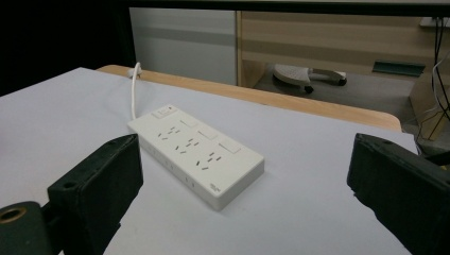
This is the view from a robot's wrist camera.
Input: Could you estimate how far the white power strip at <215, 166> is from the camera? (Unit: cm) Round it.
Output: The white power strip at <215, 166> sits about 28 centimetres away.
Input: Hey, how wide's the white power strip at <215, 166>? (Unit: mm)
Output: 86 millimetres wide.
